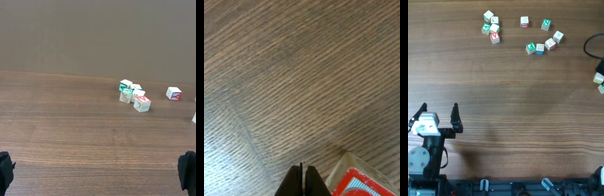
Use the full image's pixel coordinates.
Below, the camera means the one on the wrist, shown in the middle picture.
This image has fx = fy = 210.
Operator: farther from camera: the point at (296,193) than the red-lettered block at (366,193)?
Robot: No
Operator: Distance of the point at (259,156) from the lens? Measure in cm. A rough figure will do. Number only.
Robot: 13
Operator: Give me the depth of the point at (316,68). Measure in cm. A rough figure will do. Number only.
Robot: 13
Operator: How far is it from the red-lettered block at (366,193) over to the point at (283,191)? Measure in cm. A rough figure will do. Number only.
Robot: 4
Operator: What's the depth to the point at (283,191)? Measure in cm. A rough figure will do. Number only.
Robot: 7
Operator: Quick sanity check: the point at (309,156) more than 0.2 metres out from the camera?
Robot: No
